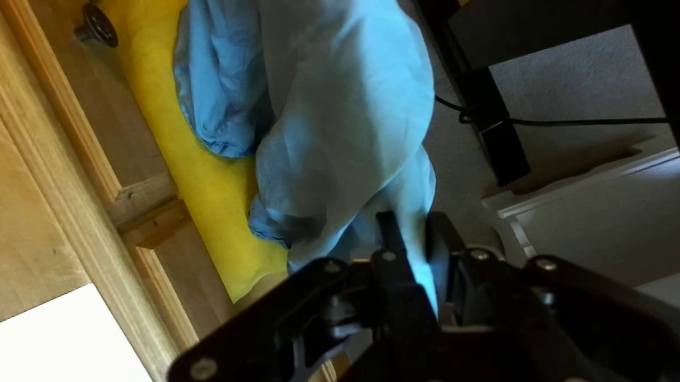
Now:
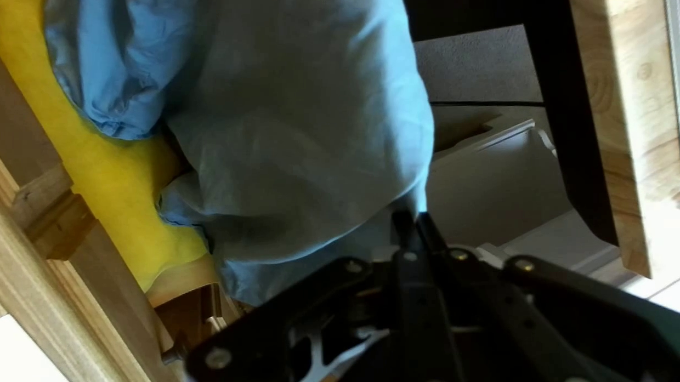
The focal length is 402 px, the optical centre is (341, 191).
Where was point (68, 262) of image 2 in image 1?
[152, 251]
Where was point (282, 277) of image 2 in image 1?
hidden
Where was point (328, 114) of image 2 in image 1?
[330, 117]
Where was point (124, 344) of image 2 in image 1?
[190, 328]
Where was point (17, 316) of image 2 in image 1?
[98, 285]
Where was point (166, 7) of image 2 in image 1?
[241, 39]
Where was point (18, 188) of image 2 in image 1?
[121, 188]
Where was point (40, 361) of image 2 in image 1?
[111, 326]
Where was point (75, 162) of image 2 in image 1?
[190, 175]
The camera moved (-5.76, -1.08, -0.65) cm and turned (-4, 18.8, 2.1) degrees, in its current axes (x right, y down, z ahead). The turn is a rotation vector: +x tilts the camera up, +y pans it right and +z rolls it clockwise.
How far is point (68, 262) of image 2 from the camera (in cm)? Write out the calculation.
Same point in image 1: (152, 251)
Lens distortion: small
With the camera's turn undone = (152, 251) rotated by (4, -18.8, -2.1) degrees = (-41, 245)
Disparity in x = -41 - 68 = -109 px
Pixels from centre = -41 - 341 = -382 px
Depth = (focal length · move right - pixels from centre · move ahead) / disparity = (402 · (-5.76) - (-382) · (-0.65)) / (-109) = (-2315.52 - 248.3) / (-109) = -2563.82 / (-109) = 23.5 cm
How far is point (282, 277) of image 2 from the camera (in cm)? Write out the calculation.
Same point in image 1: hidden, so can't triangulate
Depth by eye ≈ 26.3 cm
